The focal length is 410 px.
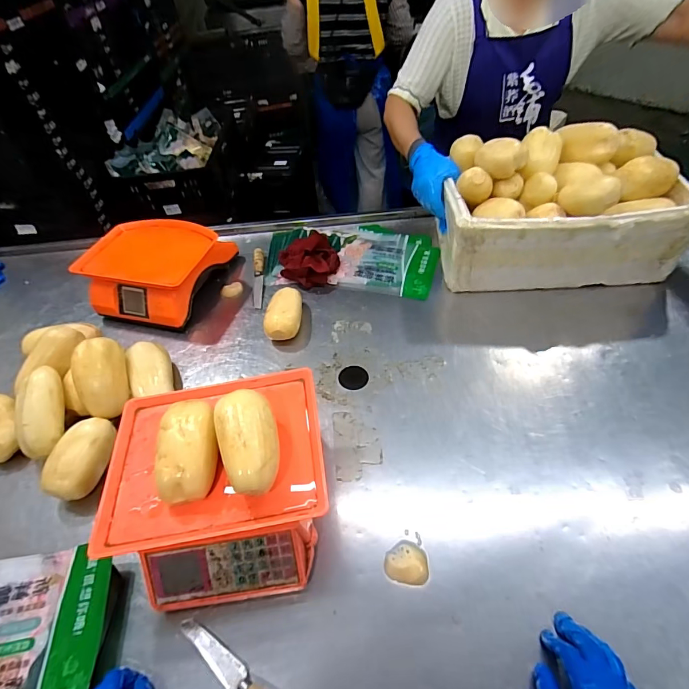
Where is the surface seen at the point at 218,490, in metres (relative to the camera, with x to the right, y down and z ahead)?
(-0.168, 0.194, 0.544)

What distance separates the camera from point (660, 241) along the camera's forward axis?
82.0 cm

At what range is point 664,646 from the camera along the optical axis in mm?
496

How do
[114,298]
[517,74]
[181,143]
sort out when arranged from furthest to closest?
[181,143]
[517,74]
[114,298]

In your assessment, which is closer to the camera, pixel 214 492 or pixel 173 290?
pixel 214 492

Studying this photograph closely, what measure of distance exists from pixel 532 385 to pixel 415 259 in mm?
439

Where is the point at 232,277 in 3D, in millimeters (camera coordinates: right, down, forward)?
(-292, -176, 1065)

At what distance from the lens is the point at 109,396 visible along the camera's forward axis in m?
0.750

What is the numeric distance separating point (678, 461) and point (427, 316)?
0.502 metres

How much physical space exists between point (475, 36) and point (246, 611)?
50.71 inches

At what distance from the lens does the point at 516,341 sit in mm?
890

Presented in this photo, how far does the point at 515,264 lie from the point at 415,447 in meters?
0.456

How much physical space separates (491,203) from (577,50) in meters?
0.573

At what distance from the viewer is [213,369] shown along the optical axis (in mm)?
857

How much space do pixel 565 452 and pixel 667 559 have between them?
0.181 m

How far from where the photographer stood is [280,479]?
54.6 cm

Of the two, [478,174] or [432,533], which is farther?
[478,174]

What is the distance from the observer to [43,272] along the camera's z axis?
1171 millimetres

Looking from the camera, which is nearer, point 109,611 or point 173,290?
point 109,611

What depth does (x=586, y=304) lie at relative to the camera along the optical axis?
931 millimetres

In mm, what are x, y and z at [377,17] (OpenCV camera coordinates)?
(148, -1446, 1804)

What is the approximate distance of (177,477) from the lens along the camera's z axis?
508mm

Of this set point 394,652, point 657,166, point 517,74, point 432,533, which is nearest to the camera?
point 394,652
